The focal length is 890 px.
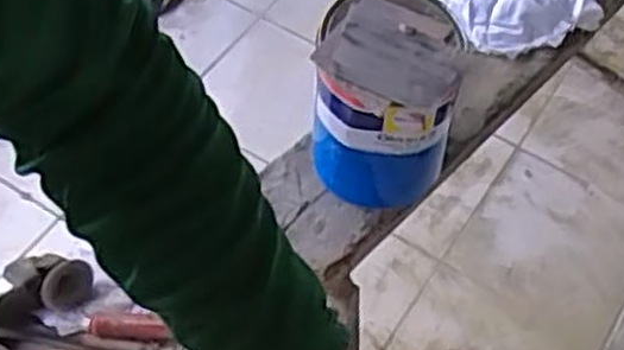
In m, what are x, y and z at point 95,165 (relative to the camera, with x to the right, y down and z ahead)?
(-0.098, -0.004, 0.408)

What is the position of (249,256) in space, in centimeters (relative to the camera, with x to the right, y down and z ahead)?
(-3.0, 3.9, 42.7)

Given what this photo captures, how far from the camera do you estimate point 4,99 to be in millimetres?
369

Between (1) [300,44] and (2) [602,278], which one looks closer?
(2) [602,278]

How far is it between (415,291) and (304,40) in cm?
76.5

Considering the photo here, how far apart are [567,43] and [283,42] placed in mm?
956

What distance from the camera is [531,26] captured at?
4.195 ft

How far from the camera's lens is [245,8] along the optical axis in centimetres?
216.1

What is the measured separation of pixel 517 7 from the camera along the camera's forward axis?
1.284 metres

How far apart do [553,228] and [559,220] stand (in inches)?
0.97

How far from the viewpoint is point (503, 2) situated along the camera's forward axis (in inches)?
50.40

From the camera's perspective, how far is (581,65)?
192.6cm

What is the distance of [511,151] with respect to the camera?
5.836 ft

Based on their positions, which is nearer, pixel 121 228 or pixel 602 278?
pixel 121 228

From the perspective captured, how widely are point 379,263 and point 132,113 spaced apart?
4.122 ft

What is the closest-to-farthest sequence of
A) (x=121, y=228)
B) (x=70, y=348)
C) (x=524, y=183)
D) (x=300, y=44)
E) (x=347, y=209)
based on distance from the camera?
(x=121, y=228) < (x=347, y=209) < (x=70, y=348) < (x=524, y=183) < (x=300, y=44)

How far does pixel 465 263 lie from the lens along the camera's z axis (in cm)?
163.0

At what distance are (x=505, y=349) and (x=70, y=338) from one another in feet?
2.384

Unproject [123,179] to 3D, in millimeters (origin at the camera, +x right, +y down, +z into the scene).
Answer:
(-86, 2, 409)

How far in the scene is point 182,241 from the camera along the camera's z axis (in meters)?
0.419

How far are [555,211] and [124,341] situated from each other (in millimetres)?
833

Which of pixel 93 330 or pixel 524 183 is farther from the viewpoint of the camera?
pixel 524 183

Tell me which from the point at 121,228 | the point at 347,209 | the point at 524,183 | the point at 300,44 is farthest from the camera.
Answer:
the point at 300,44
